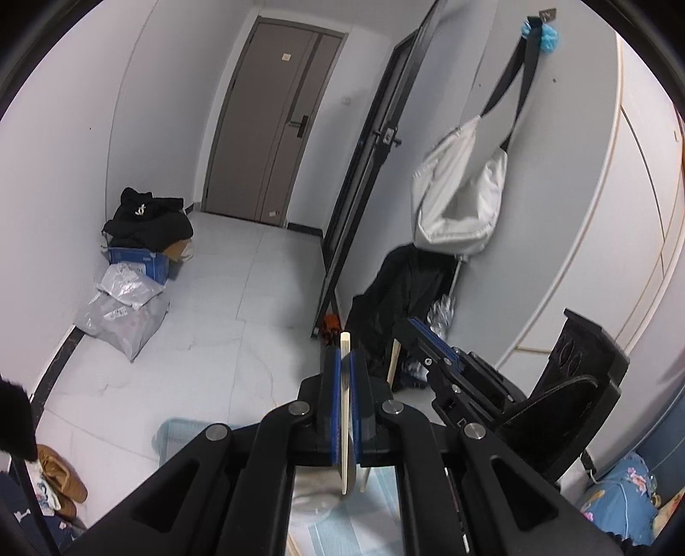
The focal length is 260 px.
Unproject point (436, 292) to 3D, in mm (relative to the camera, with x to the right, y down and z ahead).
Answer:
(211, 1, 566)

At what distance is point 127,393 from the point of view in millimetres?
677

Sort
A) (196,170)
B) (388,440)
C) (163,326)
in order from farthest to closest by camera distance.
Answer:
(196,170) > (163,326) > (388,440)

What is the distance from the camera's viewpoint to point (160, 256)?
1.067 m

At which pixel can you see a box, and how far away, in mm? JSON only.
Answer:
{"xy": [137, 265], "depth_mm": 983}

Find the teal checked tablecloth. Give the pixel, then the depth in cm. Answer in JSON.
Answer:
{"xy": [180, 432], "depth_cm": 34.7}

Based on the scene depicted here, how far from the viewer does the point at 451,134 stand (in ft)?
1.392

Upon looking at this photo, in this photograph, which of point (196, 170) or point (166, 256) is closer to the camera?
point (166, 256)

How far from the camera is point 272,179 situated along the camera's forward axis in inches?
87.75

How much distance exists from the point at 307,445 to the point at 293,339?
1.245 metres

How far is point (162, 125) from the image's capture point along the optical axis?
106.3cm

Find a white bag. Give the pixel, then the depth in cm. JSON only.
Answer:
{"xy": [458, 192], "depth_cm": 51.2}

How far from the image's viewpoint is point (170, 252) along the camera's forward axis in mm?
1086

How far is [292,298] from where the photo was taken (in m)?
1.567

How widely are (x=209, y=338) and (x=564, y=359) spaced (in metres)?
1.219

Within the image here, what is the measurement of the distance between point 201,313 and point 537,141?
56.41 inches

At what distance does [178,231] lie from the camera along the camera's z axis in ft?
3.850

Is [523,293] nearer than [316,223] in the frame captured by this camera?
Yes

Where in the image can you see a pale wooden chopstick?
(343, 428)

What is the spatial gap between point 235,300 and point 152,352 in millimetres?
574

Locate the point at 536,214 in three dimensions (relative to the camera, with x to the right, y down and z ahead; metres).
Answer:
(0.362, -0.146, 0.378)

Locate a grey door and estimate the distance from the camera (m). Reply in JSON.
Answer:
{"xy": [274, 141], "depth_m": 2.030}
